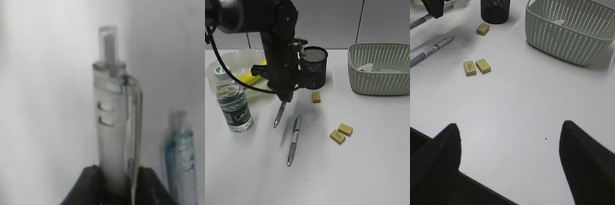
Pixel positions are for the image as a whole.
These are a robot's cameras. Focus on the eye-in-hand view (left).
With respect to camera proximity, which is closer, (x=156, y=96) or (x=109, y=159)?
(x=109, y=159)

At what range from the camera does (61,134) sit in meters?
0.186

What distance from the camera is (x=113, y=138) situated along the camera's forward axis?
11.1 centimetres

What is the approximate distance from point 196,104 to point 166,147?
30mm

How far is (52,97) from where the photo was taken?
0.180m

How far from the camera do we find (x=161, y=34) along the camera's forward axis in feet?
0.548

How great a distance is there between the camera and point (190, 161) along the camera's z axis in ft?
0.597

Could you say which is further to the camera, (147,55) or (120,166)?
(147,55)

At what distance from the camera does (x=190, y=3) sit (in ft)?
0.531

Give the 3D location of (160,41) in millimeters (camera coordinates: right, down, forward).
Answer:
(31, -32, 168)

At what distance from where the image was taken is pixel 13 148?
0.625 feet

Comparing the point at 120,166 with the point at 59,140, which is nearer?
the point at 120,166

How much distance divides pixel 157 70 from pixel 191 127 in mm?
39

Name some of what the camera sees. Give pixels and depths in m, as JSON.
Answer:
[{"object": "grey pen", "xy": [114, 111], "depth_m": 0.107}]

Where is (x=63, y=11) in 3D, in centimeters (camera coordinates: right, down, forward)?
(-2.0, -4.7, 16.7)

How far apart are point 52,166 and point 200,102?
0.310 feet

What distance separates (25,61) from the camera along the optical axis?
0.175 meters

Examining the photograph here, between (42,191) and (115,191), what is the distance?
0.092 meters
